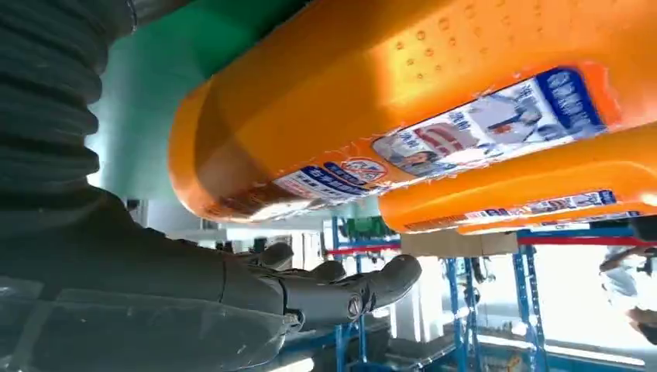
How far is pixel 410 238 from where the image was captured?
33.64 inches
